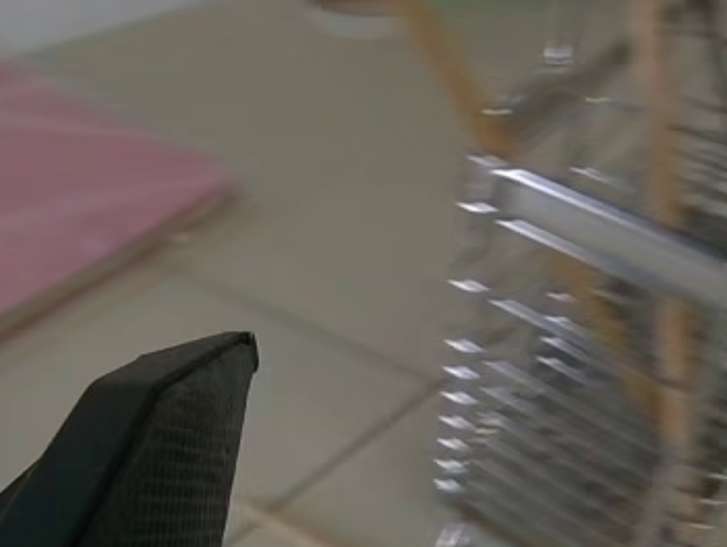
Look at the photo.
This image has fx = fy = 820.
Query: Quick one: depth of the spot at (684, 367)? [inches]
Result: 7.0
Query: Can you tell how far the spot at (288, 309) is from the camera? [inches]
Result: 14.7
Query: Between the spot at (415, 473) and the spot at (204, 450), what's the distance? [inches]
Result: 8.5
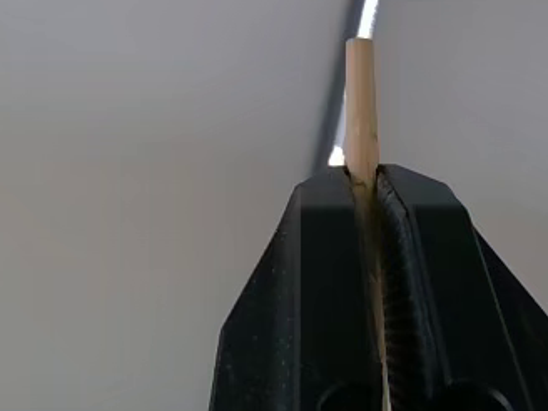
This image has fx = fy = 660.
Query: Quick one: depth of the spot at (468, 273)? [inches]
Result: 2.7
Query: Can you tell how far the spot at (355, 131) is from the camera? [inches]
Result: 4.0
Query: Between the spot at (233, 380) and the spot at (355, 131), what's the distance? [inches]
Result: 1.9
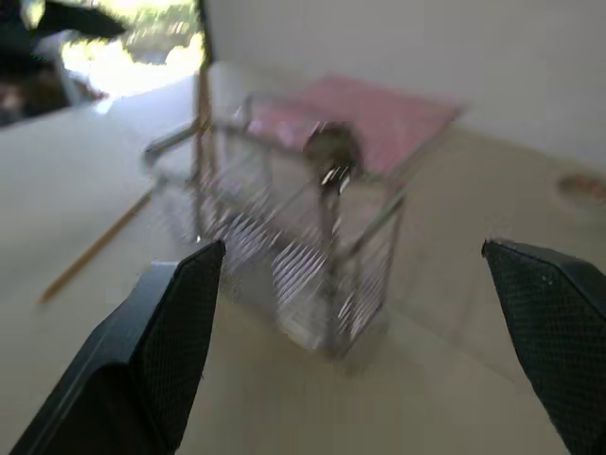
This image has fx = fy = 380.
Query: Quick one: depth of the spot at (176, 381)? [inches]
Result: 2.8
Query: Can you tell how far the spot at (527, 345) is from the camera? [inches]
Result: 3.2
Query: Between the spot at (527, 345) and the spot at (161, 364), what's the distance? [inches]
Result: 3.0
